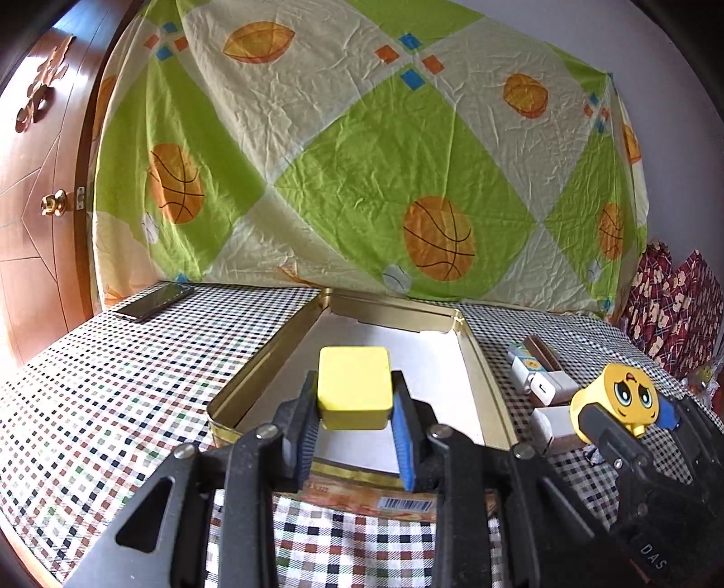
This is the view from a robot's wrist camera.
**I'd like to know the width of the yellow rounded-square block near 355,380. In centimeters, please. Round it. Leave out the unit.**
3

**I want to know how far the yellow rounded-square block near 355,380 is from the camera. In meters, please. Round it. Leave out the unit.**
0.10

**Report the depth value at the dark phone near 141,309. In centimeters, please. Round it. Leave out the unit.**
35

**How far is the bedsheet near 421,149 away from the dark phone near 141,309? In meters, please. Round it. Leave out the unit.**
0.54

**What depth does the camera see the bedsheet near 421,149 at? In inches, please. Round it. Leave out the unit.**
16

